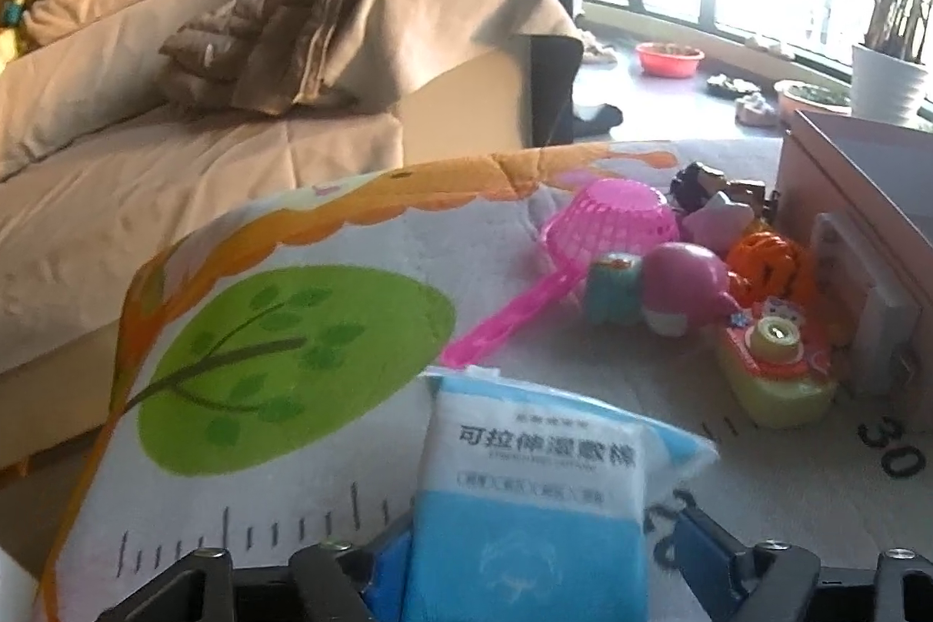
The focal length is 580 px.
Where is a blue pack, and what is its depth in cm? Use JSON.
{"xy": [535, 486], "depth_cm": 13.3}
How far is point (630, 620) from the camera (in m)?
0.119
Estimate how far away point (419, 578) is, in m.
0.117
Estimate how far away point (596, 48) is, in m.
2.662
